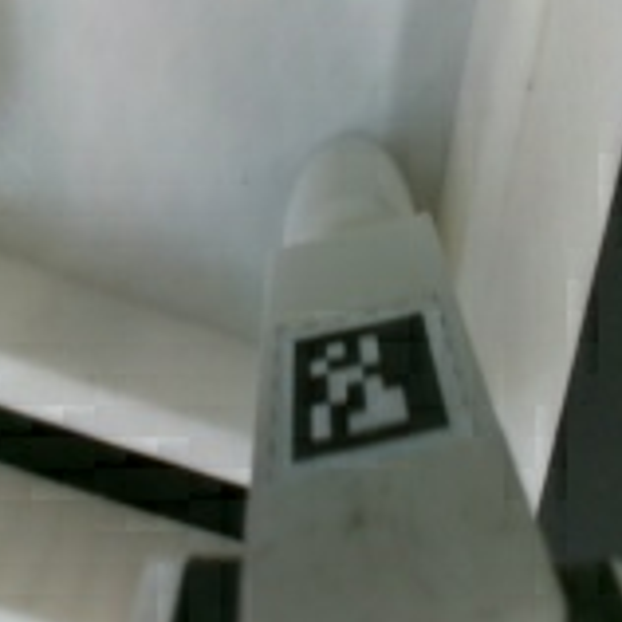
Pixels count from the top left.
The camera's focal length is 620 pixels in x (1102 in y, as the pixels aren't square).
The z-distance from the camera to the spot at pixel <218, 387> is 15 cm.
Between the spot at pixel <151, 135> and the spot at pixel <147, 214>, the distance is 1 cm.
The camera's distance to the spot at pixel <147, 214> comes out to 15 cm.
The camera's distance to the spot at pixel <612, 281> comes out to 16 cm.
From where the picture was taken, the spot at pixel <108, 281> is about 16 cm away.
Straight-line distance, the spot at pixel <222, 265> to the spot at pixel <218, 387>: 2 cm.
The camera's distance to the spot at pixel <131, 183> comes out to 15 cm.
